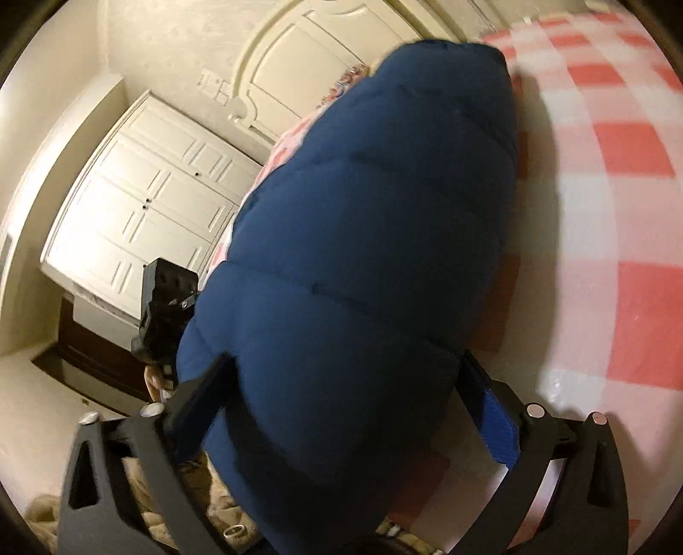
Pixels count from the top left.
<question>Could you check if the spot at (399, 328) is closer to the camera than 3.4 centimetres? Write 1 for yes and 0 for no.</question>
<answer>0</answer>
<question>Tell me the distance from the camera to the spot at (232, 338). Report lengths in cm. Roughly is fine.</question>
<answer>About 9 centimetres</answer>
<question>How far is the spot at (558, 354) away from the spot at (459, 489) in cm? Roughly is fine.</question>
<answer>About 8 centimetres</answer>
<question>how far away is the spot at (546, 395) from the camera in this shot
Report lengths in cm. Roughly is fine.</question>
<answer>About 8 centimetres</answer>
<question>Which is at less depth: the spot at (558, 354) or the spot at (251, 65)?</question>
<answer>The spot at (558, 354)</answer>
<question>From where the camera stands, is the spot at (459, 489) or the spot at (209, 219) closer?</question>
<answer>The spot at (459, 489)</answer>
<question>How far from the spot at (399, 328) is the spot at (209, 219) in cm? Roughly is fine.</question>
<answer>About 235 centimetres</answer>
